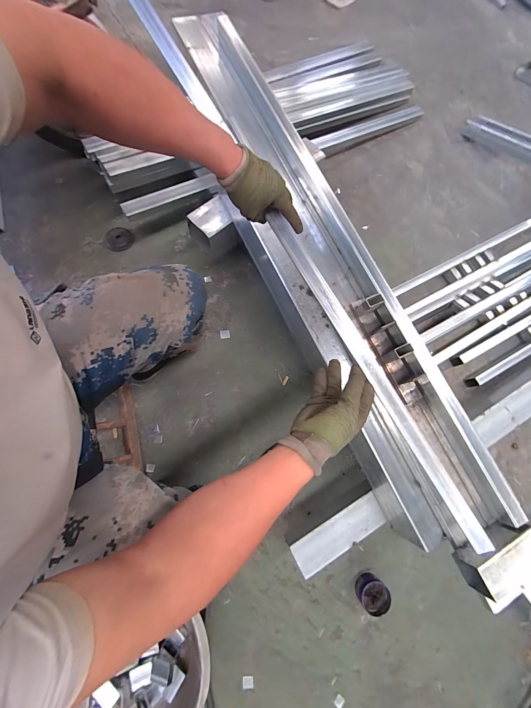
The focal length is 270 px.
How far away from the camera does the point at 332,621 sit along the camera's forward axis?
70.2cm

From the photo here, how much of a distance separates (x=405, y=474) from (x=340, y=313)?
379 millimetres

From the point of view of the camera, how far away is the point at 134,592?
23.6cm

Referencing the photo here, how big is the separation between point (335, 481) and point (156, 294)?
71.4 cm

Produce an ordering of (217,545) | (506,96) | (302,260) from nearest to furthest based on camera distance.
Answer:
(217,545)
(302,260)
(506,96)

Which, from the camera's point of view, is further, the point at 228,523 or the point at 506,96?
the point at 506,96

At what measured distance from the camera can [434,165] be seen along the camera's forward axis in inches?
44.49

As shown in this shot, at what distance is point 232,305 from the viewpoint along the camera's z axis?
939 mm

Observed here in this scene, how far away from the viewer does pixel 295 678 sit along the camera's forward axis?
2.208ft

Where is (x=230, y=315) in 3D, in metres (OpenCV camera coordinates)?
(-0.119, -0.128, 0.925)

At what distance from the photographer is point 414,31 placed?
51.97 inches

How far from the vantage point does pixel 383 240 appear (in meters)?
1.036

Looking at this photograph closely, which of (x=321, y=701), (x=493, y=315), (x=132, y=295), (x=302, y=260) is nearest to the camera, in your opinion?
(x=132, y=295)

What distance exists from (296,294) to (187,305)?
0.276 meters

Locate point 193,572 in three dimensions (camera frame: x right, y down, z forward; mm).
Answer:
(-72, 219, 269)

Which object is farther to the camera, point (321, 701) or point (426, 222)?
point (426, 222)

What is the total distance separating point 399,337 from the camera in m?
0.598

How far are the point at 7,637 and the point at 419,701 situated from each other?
40.59 inches

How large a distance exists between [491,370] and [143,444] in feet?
3.633

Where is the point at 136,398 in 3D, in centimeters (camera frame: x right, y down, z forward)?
(-38.4, 13.4, 80.6)

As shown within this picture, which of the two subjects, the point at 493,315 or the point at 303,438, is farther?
the point at 493,315

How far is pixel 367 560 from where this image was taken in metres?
0.754

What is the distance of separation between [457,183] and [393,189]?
10.96 inches
